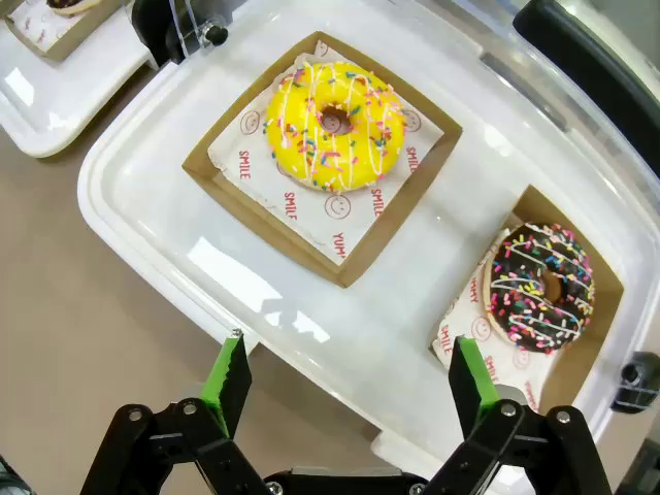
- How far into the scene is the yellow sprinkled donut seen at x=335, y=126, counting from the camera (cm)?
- The depth is 23.8 centimeters.
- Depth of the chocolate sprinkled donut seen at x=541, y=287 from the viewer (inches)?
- Looks like 8.9 inches.
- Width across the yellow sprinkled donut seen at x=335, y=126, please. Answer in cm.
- I'd say 9.0 centimeters.
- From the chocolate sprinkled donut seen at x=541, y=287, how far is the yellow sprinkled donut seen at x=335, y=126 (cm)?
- 17.7 centimeters
